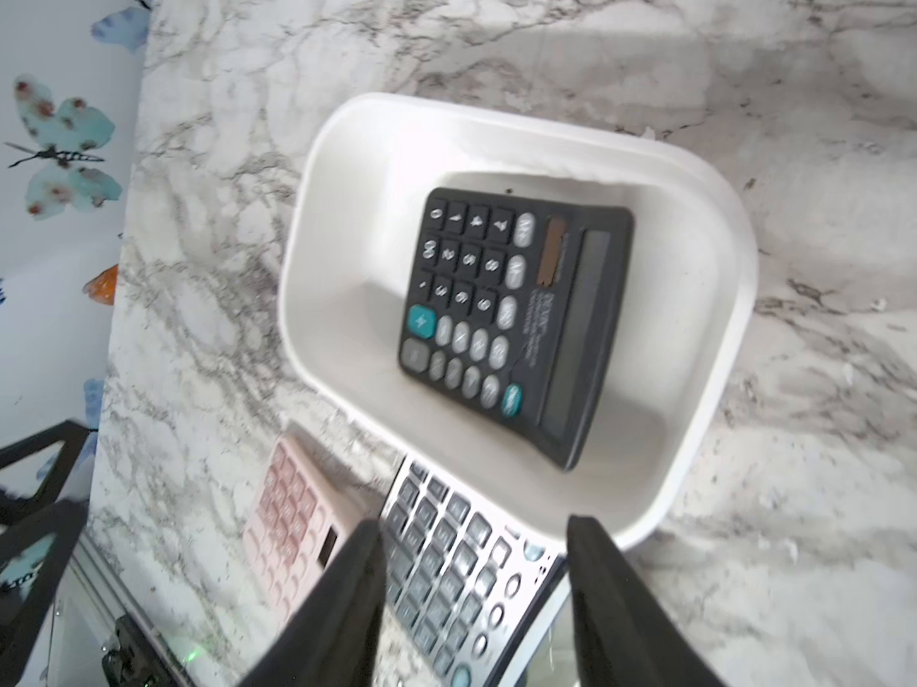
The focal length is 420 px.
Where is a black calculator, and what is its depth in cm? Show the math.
Location: (519, 273)
Edges: (492, 420), (531, 199)
Size in pixels = sqrt((531 - 492)^2 + (420 - 199)^2) = 224 px
Actual size ≈ 10.8 cm
Distance from the camera = focal length * actual size / size in pixels = 420 * 10.8 / 224 = 20.2 cm
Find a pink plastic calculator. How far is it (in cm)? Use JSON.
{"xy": [300, 525], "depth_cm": 32.4}
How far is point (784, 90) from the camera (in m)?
0.187
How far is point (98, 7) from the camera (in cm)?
48.6
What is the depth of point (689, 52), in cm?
20.6
